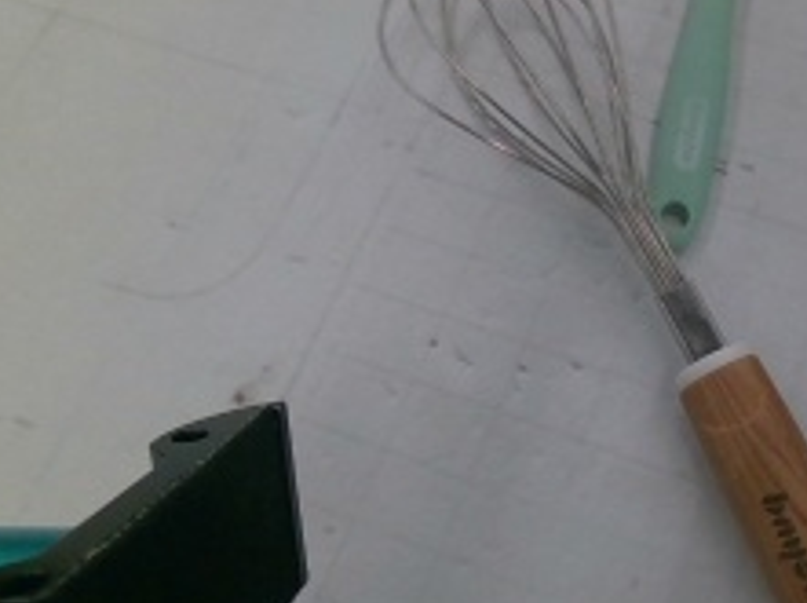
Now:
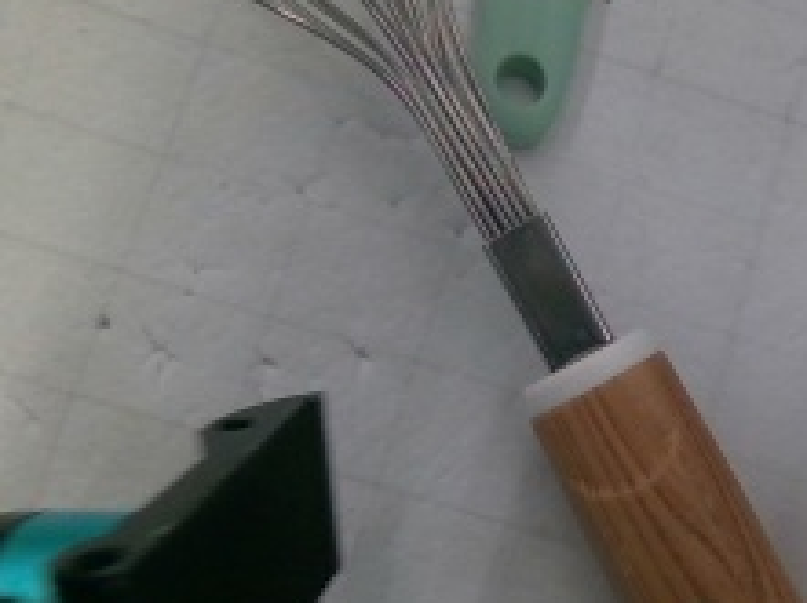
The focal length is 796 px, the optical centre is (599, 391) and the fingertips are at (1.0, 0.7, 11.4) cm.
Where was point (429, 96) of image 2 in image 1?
[624, 222]
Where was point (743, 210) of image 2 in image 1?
out of view
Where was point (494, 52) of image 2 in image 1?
[660, 200]
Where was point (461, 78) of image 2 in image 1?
[643, 207]
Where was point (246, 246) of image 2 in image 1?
[514, 304]
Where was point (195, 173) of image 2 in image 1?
[487, 264]
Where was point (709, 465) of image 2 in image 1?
[783, 416]
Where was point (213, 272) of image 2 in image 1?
[495, 317]
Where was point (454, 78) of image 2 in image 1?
[639, 207]
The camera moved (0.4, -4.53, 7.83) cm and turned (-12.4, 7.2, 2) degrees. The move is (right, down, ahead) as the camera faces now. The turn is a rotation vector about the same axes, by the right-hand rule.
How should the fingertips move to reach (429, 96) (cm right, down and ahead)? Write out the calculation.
Match in image 1: (624, 222)
Lens distortion: small
With the camera's turn undone = (624, 222) rotated by (12.4, -7.2, -2) degrees = (512, 30)
Shift in x = 512 - 429 = 83 px
Pixels from centre = 512 - 599 = -87 px
Depth = (focal length * move right - pixels from centre * move ahead) / shift = (796 * 0.4 - (-87) * 7.83) / 83 = (318.4 - (-681.21)) / 83 = 999.61 / 83 = 12.0 cm
Right of the camera = (x - centre x) * depth / focal length = (429 - 599) * 12.0 / 796 = -2.6 cm
Down from the camera = (y - centre y) * depth / focal length = (96 - 391) * 12.0 / 796 = -4.4 cm
Offset = (right, down, depth) - fingertips = (-2.6, -4.4, 12.0) - (1.0, 0.7, 11.4) = (-3.6, -5.1, 0.6) cm
Between the fingers? no
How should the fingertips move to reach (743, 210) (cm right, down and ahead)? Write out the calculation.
Match in image 1: out of view, so can't triangulate
Depth ≈ 13.4 cm
Right of the camera = (x - centre x) * depth / focal length = (743 - 599) * 13.4 / 796 = 2.4 cm
Down from the camera = (y - centre y) * depth / focal length = (210 - 391) * 13.4 / 796 = -3.0 cm
Offset = (right, down, depth) - fingertips = (2.4, -3.0, 13.4) - (1.0, 0.7, 11.4) = (1.4, -3.7, 2.0) cm
Between the fingers? no
